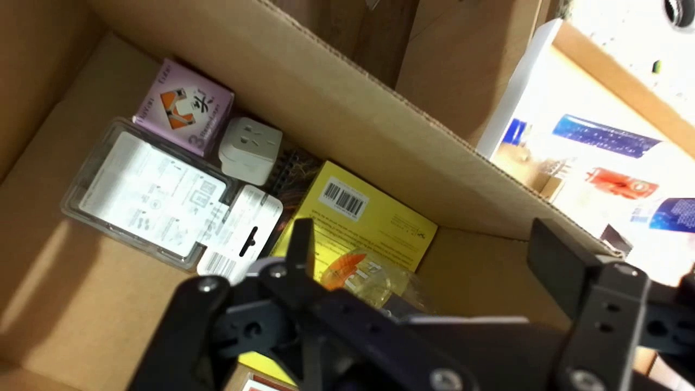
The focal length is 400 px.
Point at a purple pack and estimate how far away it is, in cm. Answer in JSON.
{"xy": [187, 105], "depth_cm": 33.6}
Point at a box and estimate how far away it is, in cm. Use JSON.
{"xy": [85, 289], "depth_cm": 37.6}
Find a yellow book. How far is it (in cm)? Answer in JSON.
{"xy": [362, 220], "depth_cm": 40.2}
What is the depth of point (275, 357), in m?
0.114
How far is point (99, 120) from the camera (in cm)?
37.2
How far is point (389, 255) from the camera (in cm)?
41.1
